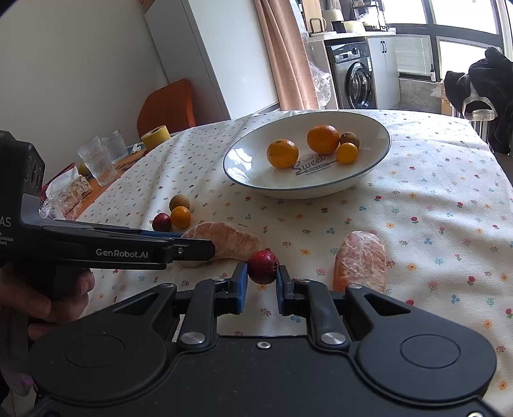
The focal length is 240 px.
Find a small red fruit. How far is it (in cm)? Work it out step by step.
Position in the image: (262, 264)
Edge pixels: (262, 250), (264, 284)
Span in the image = √((264 − 262)² + (284 − 250)²) = 34 px
True span ≈ 2.0 cm
Depth = focal length × true span ÷ span in the image = 240 × 2.0 ÷ 34 = 14.1 cm
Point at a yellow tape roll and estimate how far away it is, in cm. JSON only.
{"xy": [159, 135], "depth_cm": 59.2}
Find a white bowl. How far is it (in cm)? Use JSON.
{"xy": [316, 175], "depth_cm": 27.3}
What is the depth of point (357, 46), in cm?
145.5
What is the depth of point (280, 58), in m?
1.073
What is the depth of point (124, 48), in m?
0.995
